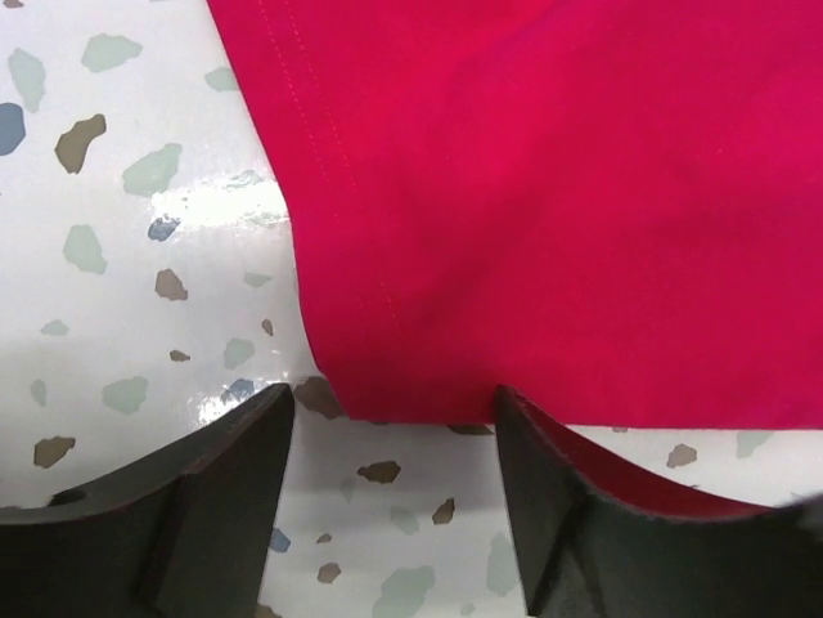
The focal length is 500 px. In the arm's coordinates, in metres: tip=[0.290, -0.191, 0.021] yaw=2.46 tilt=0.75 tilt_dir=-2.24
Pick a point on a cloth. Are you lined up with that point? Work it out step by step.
Cloth: pixel (553, 198)
Going straight down, the gripper lands at: (393, 391)
Offset right in the picture: about 0.047 m
Offset up in the picture: about 0.058 m
Picture right, in the arm's axes = (cos(yaw), sin(yaw)) = (cos(2.46), sin(2.46)) = (-0.777, 0.630)
Picture up, in the arm's axes = (-sin(yaw), cos(yaw)) = (-0.630, -0.777)
Move = offset right * picture right + offset up * picture up = 0.047 * (-0.777, 0.630) + 0.058 * (-0.630, -0.777) = (-0.073, -0.015) m
Goal = tip + move = (0.290, -0.191) + (-0.073, -0.015) = (0.217, -0.206) m
Length of the move = sqrt((-0.073)^2 + (-0.015)^2) = 0.075 m
Lined up (within 0.02 m)? 0.075 >= 0.02, so no
